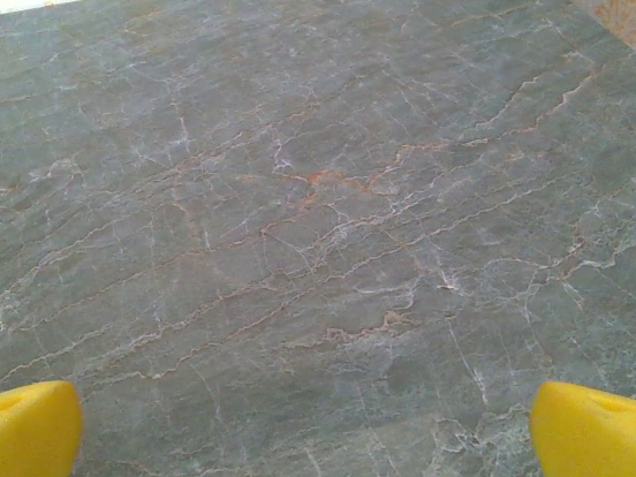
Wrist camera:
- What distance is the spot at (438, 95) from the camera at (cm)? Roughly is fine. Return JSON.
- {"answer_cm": 26}
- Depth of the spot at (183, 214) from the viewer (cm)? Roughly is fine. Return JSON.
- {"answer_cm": 21}
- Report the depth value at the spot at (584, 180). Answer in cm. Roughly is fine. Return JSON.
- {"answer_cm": 21}
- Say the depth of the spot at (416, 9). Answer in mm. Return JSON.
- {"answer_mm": 321}
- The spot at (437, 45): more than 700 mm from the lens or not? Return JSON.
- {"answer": false}
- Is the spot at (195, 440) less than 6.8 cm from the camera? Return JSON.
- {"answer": false}
